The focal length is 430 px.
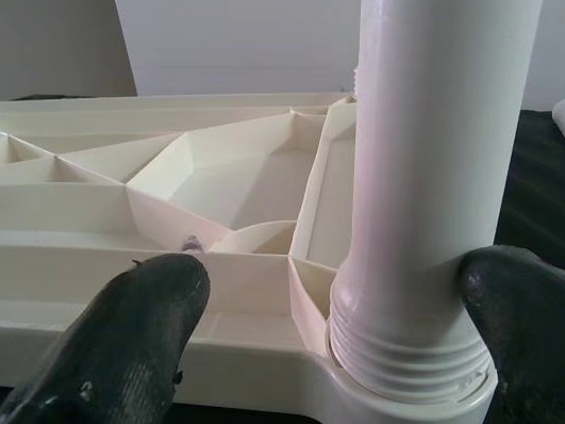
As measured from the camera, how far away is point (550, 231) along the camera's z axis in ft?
0.886

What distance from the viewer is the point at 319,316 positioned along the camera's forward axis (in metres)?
0.142

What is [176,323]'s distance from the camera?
8.0 cm

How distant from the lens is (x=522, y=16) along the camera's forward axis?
7.9 cm

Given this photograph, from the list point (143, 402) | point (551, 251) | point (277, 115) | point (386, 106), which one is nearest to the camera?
point (143, 402)

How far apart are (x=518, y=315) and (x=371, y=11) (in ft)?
0.204

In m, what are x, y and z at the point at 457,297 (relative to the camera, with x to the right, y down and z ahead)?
(0.040, 0.020, 0.097)

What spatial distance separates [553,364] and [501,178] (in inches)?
1.64

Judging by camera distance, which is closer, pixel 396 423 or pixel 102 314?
pixel 102 314

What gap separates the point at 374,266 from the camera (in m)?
0.100

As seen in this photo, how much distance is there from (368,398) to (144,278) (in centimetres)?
6.9

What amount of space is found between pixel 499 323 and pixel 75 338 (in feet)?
0.234

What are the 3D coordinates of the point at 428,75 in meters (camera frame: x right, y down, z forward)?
(0.028, -0.026, 0.081)

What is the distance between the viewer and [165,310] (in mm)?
77

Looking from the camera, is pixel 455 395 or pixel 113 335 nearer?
pixel 113 335

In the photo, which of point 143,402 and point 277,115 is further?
point 277,115

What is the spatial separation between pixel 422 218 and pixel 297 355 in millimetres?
62

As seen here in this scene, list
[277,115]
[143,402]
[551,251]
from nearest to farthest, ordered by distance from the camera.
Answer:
1. [143,402]
2. [551,251]
3. [277,115]

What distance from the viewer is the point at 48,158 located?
0.306 meters

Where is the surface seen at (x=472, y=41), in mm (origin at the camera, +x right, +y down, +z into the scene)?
(35, -32, 79)

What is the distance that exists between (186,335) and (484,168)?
0.069 metres

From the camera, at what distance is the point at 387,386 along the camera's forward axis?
108 mm

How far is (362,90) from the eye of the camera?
9.3cm
